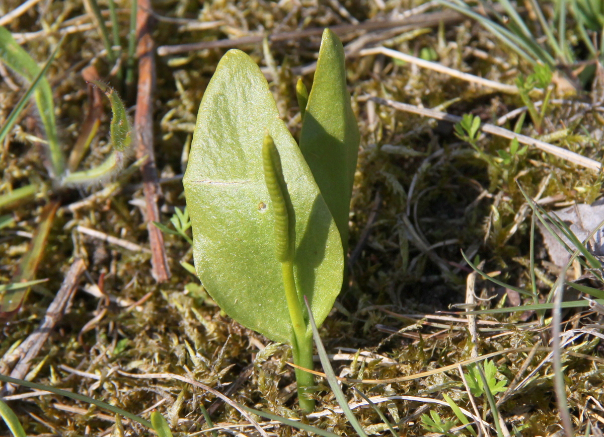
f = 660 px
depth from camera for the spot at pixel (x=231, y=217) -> 11.5 centimetres
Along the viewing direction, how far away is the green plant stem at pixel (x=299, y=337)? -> 11.8 centimetres
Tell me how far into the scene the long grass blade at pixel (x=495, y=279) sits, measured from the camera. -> 12.1 centimetres
